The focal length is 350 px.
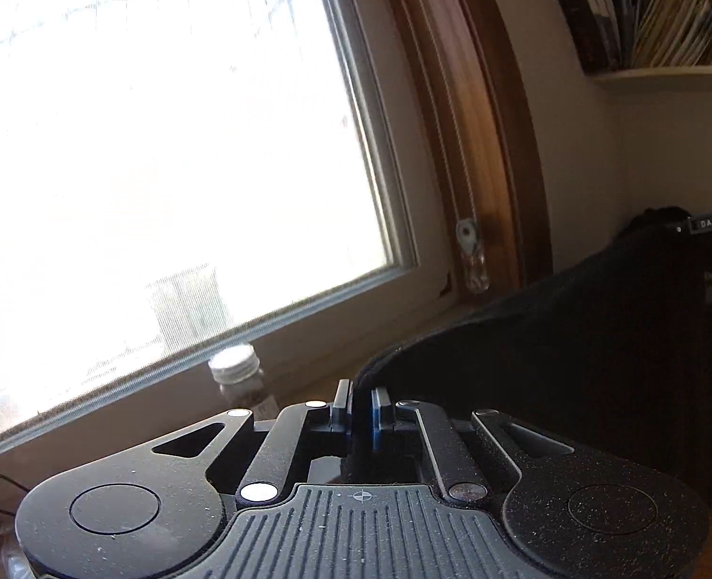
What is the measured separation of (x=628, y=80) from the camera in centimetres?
48.2

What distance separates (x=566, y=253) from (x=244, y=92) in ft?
1.66

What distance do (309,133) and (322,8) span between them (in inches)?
7.55

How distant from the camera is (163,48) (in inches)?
10.81

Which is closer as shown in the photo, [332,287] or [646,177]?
[332,287]

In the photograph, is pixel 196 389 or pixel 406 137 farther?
pixel 406 137

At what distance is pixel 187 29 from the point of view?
285 mm

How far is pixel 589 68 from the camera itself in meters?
0.51

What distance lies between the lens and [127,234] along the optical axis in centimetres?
28.7

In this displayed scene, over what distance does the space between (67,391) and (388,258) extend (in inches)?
15.95

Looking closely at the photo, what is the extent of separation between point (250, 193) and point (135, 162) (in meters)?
0.13

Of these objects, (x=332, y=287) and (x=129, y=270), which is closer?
(x=129, y=270)

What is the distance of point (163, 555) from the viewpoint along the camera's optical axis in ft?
0.12

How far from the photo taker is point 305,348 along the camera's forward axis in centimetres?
37.0

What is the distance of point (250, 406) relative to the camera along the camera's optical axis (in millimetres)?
267

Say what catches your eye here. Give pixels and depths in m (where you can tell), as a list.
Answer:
- black fleece garment (569, 357)
- bookshelf (663, 73)
- blind-cord clip (469, 253)
- white-lidded jar (239, 376): 0.269 m

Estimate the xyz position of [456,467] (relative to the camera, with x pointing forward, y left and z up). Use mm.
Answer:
(65, -21, -37)

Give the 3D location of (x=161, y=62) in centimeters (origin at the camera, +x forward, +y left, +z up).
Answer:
(27.7, 20.5, 24.0)
